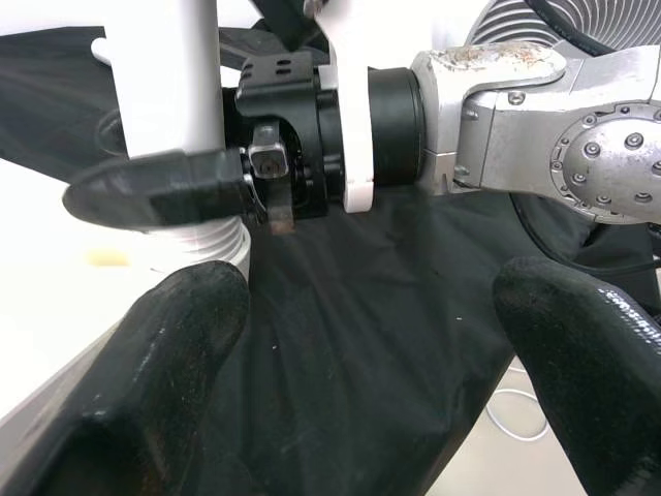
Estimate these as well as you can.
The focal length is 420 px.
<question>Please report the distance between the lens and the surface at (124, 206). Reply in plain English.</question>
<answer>The surface at (124, 206) sits about 13.1 cm away.</answer>
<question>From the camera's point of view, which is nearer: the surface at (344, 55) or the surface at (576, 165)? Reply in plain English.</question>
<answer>The closer one is the surface at (344, 55).</answer>
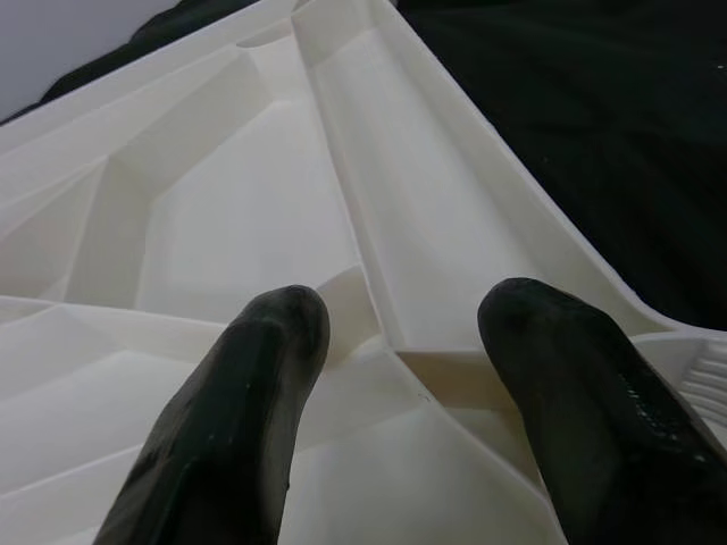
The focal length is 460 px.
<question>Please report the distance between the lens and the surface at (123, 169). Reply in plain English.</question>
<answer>The surface at (123, 169) sits about 20.1 cm away.</answer>
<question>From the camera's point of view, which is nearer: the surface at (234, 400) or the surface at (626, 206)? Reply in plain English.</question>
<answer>The closer one is the surface at (234, 400).</answer>
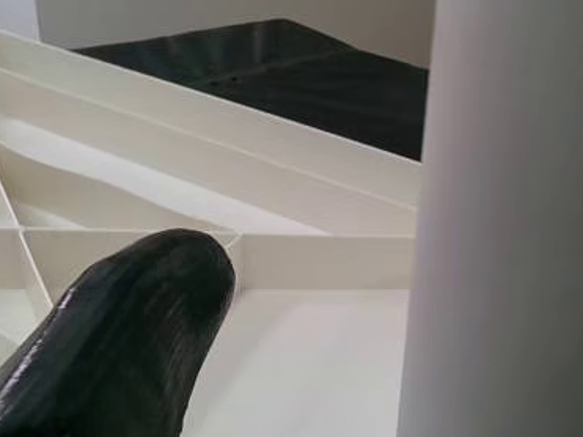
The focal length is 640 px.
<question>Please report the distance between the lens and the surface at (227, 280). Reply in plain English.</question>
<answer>The surface at (227, 280) sits about 10.1 cm away.</answer>
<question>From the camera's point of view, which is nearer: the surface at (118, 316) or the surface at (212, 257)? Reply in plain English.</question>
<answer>The closer one is the surface at (118, 316).</answer>
